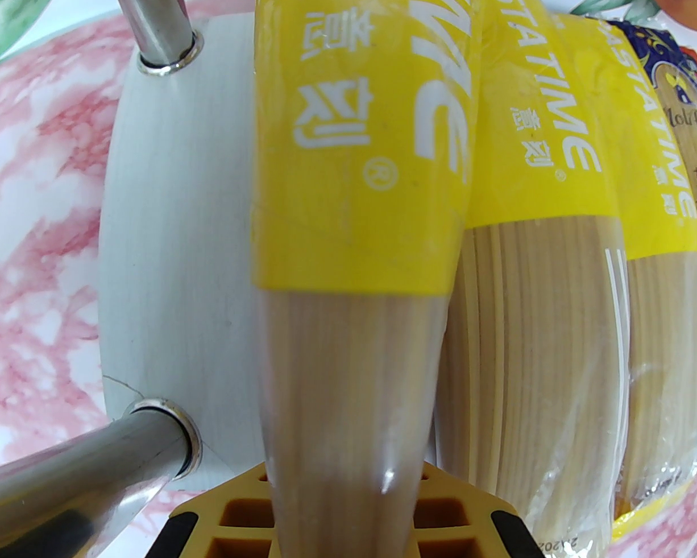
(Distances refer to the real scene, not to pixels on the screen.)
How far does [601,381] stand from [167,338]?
13.8 cm

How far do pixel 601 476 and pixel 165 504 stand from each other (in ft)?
0.67

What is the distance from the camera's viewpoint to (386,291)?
1.79 inches

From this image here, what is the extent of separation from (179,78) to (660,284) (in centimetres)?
21.0

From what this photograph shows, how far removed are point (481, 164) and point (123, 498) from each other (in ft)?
0.42

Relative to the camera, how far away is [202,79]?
0.13 metres

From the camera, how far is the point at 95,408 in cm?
16.5

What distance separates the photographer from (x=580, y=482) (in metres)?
0.09

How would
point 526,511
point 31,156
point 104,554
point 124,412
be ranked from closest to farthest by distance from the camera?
1. point 526,511
2. point 124,412
3. point 104,554
4. point 31,156

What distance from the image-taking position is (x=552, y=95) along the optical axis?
0.11m

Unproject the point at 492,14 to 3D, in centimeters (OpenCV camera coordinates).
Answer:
(5.7, -10.4, 11.4)

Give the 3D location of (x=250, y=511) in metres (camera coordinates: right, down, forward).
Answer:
(-0.019, 0.046, 0.063)

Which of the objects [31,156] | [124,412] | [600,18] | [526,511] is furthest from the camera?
[600,18]

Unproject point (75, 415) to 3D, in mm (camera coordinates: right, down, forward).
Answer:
(-154, 77, 162)

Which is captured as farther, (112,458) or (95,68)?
(95,68)

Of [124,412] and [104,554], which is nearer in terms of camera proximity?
[124,412]

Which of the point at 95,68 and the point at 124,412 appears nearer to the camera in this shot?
the point at 124,412

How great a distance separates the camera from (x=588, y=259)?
97 mm

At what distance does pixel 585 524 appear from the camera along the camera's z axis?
0.08 metres

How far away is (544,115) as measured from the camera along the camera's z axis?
0.342ft

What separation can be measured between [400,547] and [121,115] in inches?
6.57

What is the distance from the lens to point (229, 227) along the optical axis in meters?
0.12

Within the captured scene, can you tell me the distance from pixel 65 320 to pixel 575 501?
0.25m
